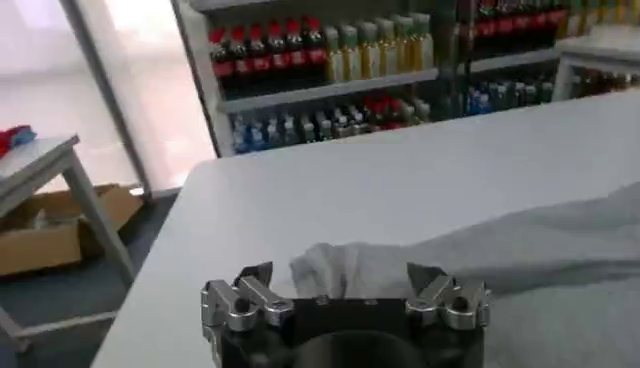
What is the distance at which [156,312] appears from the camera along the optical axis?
0.31m

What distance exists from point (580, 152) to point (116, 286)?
1.70 m

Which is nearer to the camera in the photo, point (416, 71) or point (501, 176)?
point (501, 176)

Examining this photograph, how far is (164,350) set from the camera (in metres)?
0.27

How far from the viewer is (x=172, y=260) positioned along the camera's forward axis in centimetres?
37.2

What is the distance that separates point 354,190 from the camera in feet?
1.50

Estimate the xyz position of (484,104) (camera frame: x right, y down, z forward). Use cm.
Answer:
(70.1, -35.9, 140.7)

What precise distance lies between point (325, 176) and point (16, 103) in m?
2.07

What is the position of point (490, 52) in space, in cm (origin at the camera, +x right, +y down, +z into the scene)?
(69.6, -55.8, 134.6)

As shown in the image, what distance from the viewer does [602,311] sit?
0.822ft

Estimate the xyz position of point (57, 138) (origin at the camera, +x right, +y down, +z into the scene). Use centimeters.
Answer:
(-71.8, -13.6, 89.1)

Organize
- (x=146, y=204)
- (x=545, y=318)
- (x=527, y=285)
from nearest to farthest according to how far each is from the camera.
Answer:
(x=545, y=318)
(x=527, y=285)
(x=146, y=204)

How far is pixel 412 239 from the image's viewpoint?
1.154 ft

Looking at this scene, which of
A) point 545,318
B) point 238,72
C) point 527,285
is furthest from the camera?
point 238,72

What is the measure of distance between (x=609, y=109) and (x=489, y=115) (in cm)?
19.8

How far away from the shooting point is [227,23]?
1.43 meters

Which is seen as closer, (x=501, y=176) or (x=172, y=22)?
(x=501, y=176)

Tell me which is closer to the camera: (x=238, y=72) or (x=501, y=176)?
(x=501, y=176)

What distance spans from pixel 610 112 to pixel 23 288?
221.3cm

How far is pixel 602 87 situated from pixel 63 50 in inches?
101.38

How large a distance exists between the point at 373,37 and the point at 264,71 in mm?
437

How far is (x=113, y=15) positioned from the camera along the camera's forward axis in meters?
1.59

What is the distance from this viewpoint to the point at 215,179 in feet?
1.78
